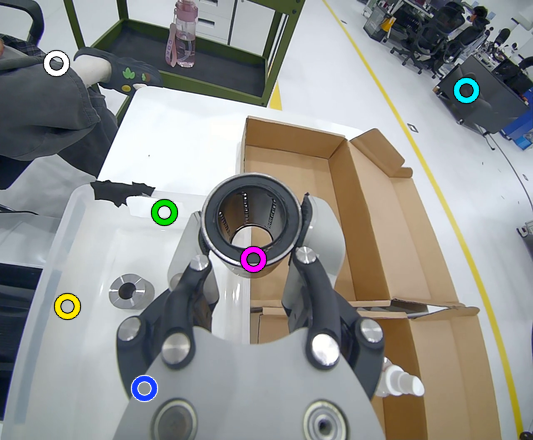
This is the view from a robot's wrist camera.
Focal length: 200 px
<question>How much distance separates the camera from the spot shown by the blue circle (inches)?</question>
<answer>About 1.9 inches from the camera.</answer>
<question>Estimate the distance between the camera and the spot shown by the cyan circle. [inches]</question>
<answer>The depth is 94.9 inches.</answer>
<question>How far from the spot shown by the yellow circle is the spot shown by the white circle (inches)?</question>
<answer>roughly 19.7 inches</answer>
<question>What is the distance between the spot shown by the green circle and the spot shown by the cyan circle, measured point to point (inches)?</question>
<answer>Around 157.7 inches, point to point.</answer>
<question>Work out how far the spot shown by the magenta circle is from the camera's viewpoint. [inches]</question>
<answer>Close to 3.9 inches.</answer>
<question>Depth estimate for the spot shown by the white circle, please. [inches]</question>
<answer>It's roughly 15.0 inches from the lens.</answer>
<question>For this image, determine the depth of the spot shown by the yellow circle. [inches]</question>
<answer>It's 9.4 inches away.</answer>
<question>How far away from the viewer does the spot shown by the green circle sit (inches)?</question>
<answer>Around 10.3 inches.</answer>
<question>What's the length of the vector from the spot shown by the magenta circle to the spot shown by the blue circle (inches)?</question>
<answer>Estimated: 2.4 inches.</answer>
